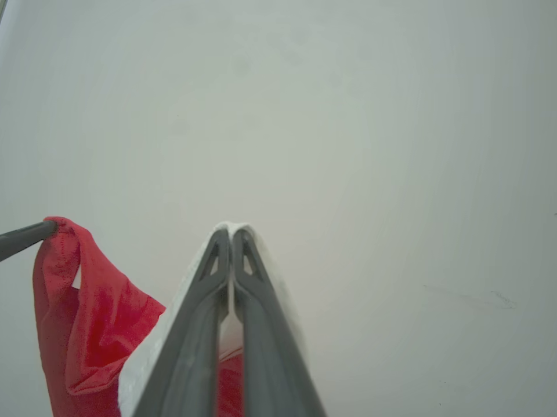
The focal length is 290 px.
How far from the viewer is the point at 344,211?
425 millimetres

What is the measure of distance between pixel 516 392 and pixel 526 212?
223 mm

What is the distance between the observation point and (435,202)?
40.7 centimetres

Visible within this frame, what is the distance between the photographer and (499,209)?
39.3 cm

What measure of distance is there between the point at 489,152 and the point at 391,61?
0.585 ft

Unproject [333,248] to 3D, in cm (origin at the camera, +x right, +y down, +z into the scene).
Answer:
(8.0, 5.9, 43.3)

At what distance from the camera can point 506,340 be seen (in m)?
0.381

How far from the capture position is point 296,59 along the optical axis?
17.57 inches

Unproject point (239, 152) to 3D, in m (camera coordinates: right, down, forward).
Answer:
(-0.064, -0.092, 0.458)

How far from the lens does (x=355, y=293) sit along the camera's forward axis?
16.98 inches

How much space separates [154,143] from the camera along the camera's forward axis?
1.576ft

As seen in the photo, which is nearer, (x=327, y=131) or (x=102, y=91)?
(x=327, y=131)

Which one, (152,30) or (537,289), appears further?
(152,30)

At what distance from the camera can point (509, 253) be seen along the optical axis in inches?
15.39

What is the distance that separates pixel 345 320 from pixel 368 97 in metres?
0.325

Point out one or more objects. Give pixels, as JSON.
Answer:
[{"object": "shirt", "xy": [86, 329]}]

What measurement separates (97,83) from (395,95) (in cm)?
52.2
